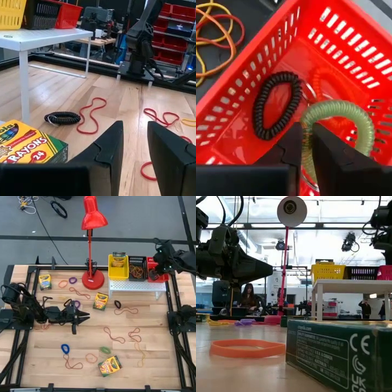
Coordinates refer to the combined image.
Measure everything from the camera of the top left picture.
- the crayon box at [10, 142] approach depth from fingertips: 8.0 centimetres
- lateral correction for the crayon box at [10, 142]: left
- gripper line to the crayon box at [10, 142], vertical (wrist cam): down 6.4 centimetres
